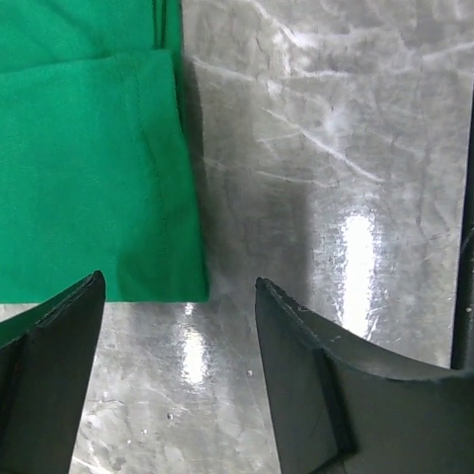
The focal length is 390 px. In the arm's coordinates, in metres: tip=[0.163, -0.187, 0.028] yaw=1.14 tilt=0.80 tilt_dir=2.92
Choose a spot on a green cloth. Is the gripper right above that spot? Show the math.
Green cloth: pixel (36, 170)
Where the gripper would land: (189, 275)
Gap right in the image ≈ -0.070 m
Gap up in the image ≈ 0.045 m
Image right, in the arm's axes = (cos(yaw), sin(yaw)) = (cos(1.14), sin(1.14)) = (0.418, 0.909)
Image up, in the arm's axes = (-sin(yaw), cos(yaw)) = (-0.909, 0.418)
Move = gap right × image right + gap up × image up = -0.070 × (0.418, 0.909) + 0.045 × (-0.909, 0.418) = (-0.070, -0.045) m
Goal = tip + move = (0.163, -0.187) + (-0.070, -0.045) = (0.093, -0.232) m
Length of the move = √((-0.070)² + (-0.045)²) = 0.083 m
Lined up (within 0.02 m)? 0.083 ≥ 0.02, so no
